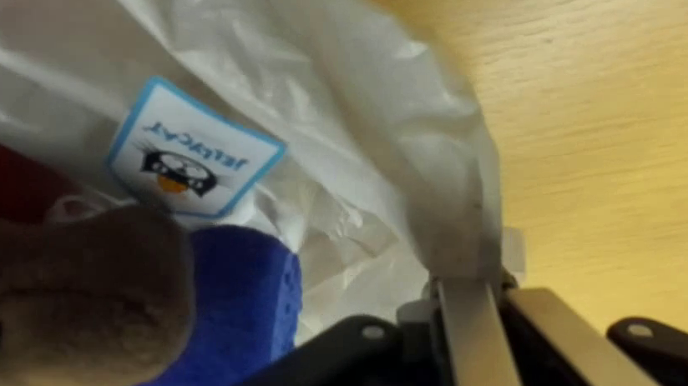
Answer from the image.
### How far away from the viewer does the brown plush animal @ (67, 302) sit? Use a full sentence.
The distance from the camera to the brown plush animal @ (67, 302) is 0.120 m.

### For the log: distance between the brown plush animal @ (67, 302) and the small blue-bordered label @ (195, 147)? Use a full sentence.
The distance of the brown plush animal @ (67, 302) from the small blue-bordered label @ (195, 147) is about 0.041 m.

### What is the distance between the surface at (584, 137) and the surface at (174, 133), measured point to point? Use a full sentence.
A straight line from the surface at (584, 137) to the surface at (174, 133) would be 0.168 m long.

